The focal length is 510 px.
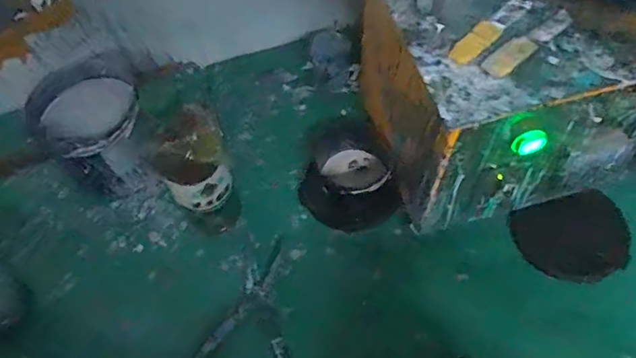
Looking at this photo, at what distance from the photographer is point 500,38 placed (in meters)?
0.431

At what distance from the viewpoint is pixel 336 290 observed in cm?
58.1

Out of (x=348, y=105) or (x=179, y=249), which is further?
(x=348, y=105)

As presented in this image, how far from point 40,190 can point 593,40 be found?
1.963ft

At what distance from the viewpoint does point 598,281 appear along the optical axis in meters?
0.558

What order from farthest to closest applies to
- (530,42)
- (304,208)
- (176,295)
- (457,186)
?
(304,208) → (176,295) → (457,186) → (530,42)

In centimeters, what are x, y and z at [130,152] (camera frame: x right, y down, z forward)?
(-21.2, -3.0, 57.7)

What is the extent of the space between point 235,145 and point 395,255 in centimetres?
24.5

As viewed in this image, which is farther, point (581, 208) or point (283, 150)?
point (283, 150)

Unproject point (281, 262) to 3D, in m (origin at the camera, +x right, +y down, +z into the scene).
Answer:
(-0.041, 0.094, 0.576)

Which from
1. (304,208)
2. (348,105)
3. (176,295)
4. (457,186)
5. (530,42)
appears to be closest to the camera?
(530,42)

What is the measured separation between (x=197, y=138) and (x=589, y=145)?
1.196 feet

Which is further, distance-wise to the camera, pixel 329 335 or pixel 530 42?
pixel 329 335

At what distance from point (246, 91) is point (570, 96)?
438 mm

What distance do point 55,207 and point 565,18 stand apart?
574 millimetres

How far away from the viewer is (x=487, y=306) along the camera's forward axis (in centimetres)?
58.8

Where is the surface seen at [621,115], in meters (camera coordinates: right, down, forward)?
(0.263, -0.055, 0.443)

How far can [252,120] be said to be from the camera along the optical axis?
680 millimetres

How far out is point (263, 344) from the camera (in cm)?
54.4

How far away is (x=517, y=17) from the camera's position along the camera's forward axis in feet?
1.451

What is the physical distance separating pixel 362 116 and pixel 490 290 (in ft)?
0.880

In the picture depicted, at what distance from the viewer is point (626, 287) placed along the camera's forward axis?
1.800 feet

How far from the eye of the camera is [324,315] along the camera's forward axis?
0.572 metres
